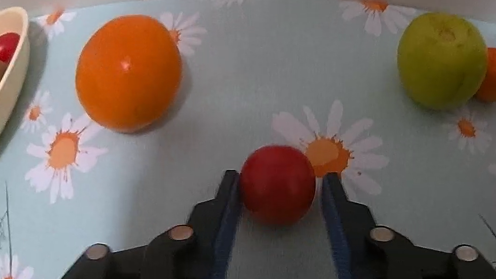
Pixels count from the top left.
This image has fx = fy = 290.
[request] Passing an item from the spot of the big orange located at (129, 72) to the spot of the small red fruit located at (278, 185), which image direction does it move: left or right?
[reply] Right
[request] A graduated filter darkens the photo progressively toward its top edge. Which of the big orange located at (129, 72) or the small red fruit located at (278, 185) gets darkened more?
[reply] The big orange
[request] Which should a helper touch first if told to work through the objects from left to right in this photo, the big orange located at (129, 72) or the small red fruit located at (278, 185)?
[reply] The big orange
